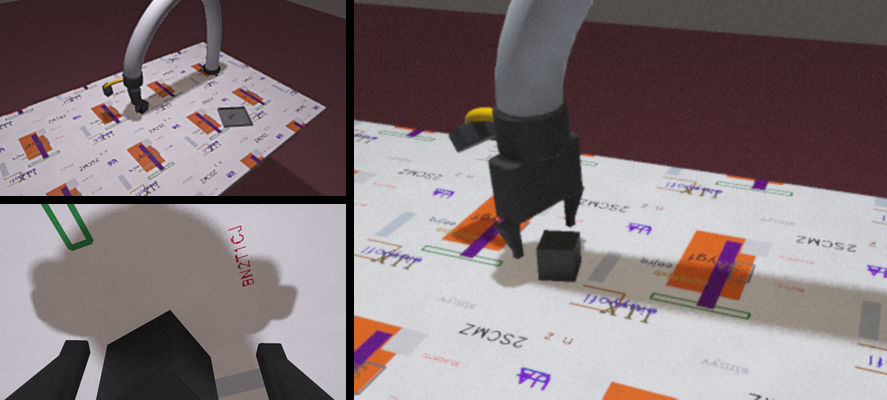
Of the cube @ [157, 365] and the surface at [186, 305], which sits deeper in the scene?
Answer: the surface at [186, 305]
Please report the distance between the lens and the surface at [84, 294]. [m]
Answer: 0.141m
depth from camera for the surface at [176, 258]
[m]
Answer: 0.132m
